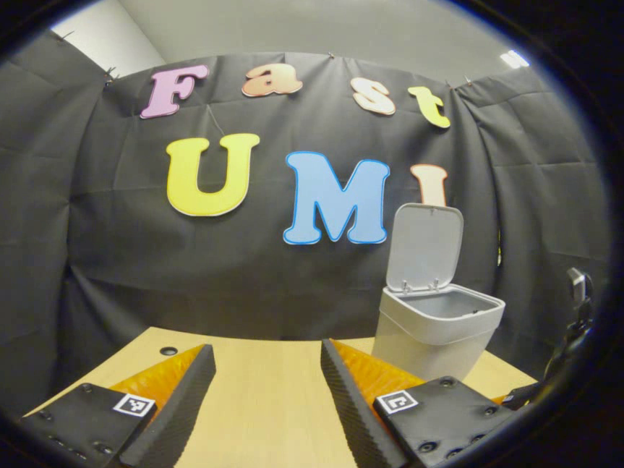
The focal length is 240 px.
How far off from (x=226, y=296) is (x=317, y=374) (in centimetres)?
39.6

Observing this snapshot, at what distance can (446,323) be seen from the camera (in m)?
0.28

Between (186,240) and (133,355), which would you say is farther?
(186,240)

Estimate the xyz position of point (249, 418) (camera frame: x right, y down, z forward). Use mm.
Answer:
(-97, 421, 311)

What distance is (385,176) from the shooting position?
0.78 meters

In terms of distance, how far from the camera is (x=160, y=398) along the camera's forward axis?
5.8 cm

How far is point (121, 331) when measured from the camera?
59.1cm

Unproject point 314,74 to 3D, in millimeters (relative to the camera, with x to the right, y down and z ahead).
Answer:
(58, -746, 750)

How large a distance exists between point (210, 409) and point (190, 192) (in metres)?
0.70

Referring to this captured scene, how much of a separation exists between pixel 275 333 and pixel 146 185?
0.74 metres

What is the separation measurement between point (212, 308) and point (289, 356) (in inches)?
12.15

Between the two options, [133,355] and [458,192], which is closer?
[133,355]

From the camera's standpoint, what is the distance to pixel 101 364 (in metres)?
0.32

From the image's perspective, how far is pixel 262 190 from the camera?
2.328 ft

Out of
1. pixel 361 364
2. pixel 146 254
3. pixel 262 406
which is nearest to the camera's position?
pixel 361 364

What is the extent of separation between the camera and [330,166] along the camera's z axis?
2.443 ft

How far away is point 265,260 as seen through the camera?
2.323 feet

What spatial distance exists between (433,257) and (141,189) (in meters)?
0.91

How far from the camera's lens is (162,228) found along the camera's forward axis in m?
0.64

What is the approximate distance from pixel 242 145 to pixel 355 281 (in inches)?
25.30

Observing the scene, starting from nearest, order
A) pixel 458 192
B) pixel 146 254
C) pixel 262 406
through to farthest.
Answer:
pixel 262 406, pixel 146 254, pixel 458 192

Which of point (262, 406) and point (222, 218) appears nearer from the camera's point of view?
point (262, 406)

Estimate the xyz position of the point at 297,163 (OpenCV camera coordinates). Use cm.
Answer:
(-3.9, -26.2, 72.3)
